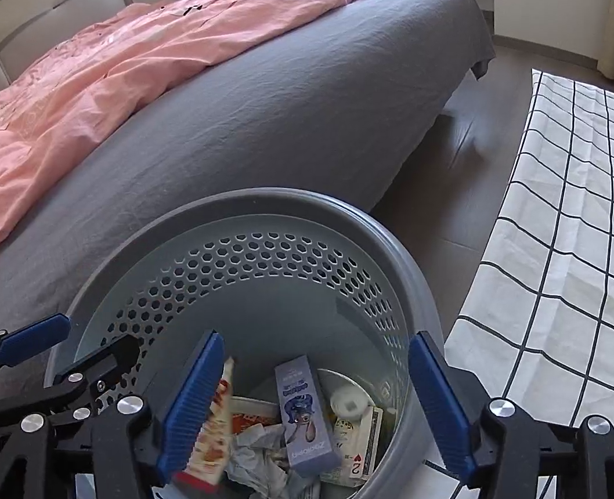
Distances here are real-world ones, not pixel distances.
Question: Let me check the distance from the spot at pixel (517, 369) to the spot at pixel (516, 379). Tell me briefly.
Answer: Roughly 0.6 centimetres in a straight line.

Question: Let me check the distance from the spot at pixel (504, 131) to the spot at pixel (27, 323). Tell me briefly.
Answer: Roughly 129.2 centimetres in a straight line.

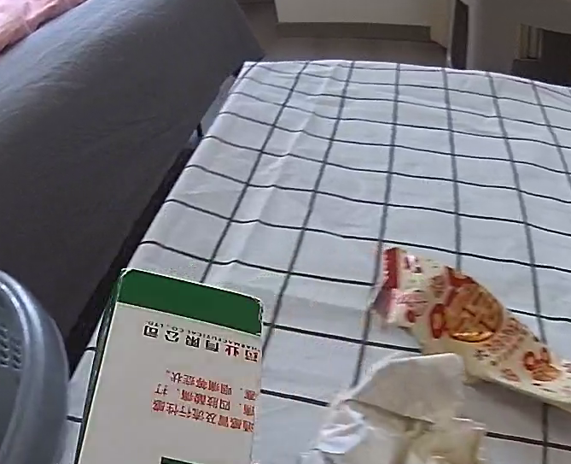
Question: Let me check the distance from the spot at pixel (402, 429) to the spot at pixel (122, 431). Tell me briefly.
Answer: Roughly 11.7 centimetres in a straight line.

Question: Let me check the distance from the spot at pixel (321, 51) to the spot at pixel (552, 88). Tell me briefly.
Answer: Roughly 140.9 centimetres in a straight line.

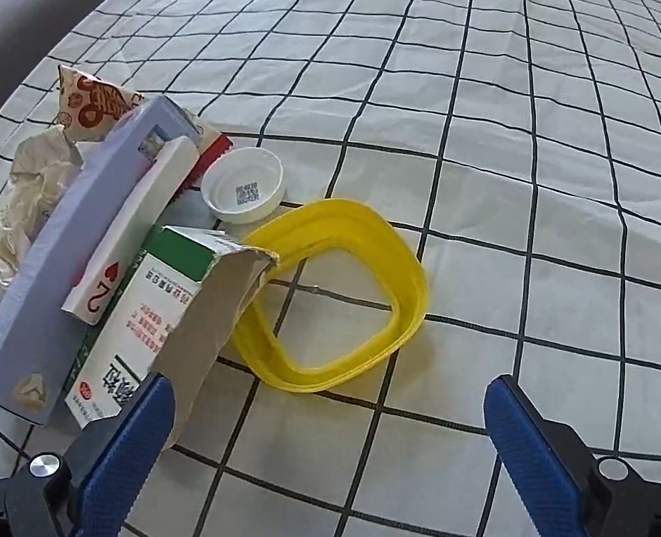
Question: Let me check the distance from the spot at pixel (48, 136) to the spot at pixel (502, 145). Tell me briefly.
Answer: Roughly 24.0 centimetres in a straight line.

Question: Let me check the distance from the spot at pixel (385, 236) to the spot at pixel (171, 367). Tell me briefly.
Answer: Roughly 9.0 centimetres in a straight line.

